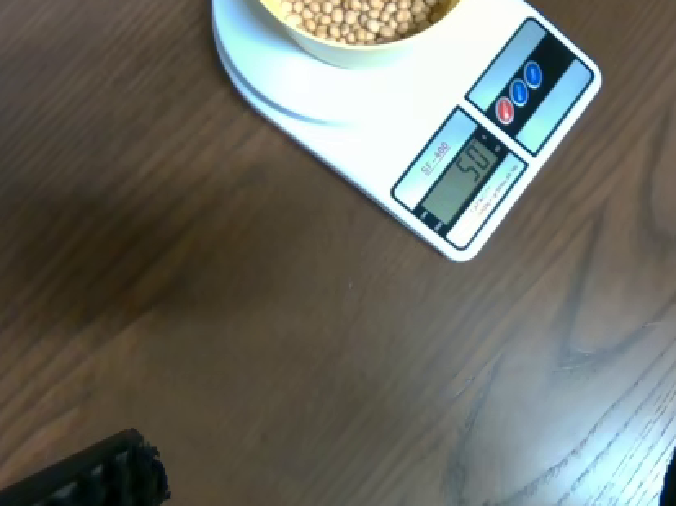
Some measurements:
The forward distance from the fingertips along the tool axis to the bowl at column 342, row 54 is 8.4 inches.
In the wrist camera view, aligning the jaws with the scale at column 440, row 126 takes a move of 0.5 inches to the right and 0.7 inches up.
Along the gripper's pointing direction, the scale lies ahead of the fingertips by 9.7 inches.
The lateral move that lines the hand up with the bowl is 1.5 inches to the left.
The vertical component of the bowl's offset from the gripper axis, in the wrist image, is 2.3 inches up.
